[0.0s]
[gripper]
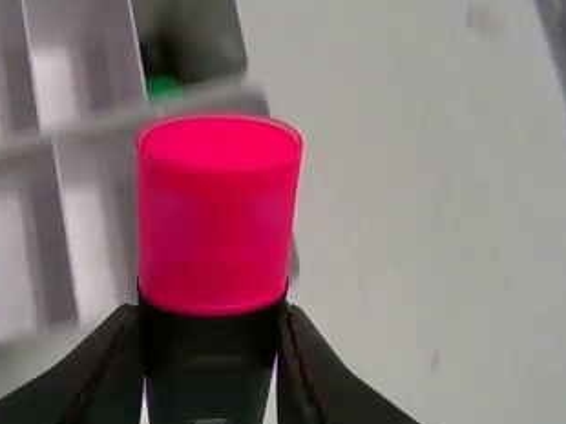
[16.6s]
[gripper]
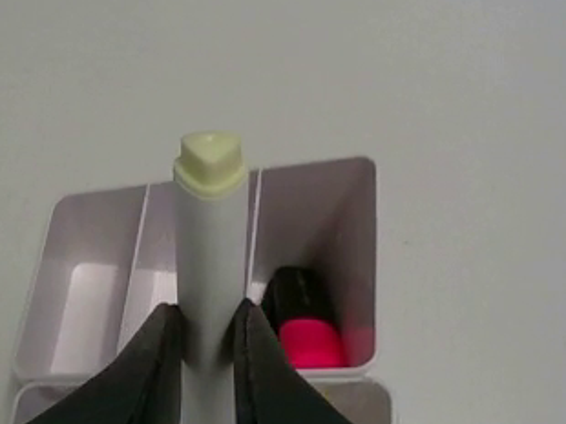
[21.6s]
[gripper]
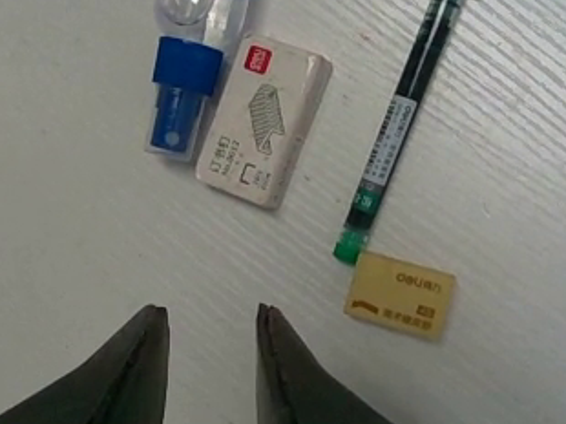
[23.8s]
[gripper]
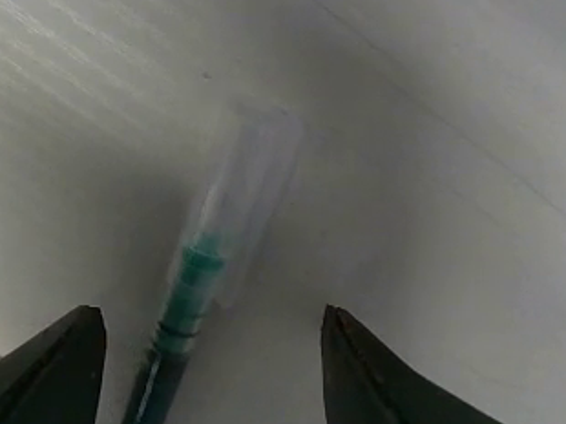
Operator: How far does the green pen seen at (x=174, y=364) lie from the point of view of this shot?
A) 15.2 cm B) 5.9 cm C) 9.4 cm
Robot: A
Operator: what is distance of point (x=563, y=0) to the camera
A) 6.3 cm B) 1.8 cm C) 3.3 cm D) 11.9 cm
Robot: D
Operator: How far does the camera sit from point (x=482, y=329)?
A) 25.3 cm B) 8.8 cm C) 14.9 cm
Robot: C
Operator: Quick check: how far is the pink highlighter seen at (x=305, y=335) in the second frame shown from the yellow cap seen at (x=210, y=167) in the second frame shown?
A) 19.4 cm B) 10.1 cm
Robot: A
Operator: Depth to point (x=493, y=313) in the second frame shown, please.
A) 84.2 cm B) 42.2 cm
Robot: B
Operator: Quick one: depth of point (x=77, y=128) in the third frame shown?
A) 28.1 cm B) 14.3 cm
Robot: A
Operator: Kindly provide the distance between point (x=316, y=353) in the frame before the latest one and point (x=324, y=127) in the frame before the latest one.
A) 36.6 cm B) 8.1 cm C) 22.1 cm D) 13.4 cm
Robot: B
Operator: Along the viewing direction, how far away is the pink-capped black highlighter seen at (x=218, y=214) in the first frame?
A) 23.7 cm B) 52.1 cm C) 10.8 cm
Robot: C
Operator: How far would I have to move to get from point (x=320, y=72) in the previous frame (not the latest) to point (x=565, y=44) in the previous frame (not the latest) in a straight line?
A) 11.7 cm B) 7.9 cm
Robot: B
